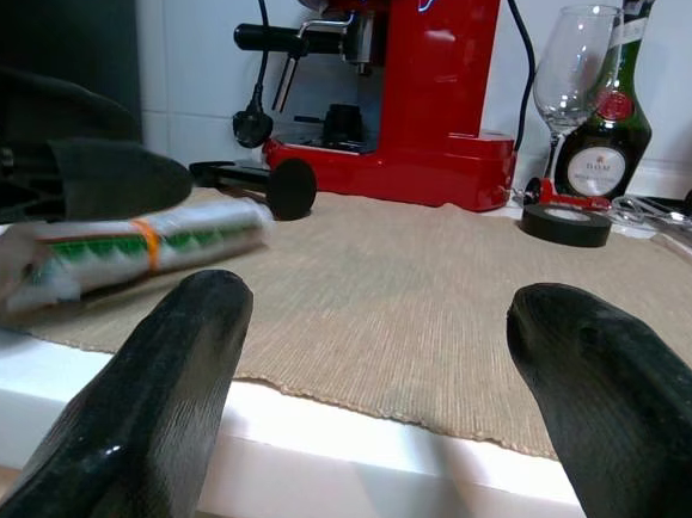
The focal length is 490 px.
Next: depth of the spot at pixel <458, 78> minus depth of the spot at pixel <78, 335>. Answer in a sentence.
My estimate is 10.7 inches.
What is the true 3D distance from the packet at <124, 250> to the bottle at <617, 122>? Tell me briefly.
Roughly 20.3 inches in a straight line.
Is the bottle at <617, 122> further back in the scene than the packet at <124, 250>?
yes
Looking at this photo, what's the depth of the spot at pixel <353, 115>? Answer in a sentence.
That's 24.0 inches.
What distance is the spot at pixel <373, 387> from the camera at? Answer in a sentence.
That's 6.7 inches.
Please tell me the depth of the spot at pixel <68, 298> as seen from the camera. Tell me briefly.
Looks like 7.8 inches.
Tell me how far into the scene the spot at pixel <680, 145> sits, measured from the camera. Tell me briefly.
Roughly 24.5 inches from the viewpoint.
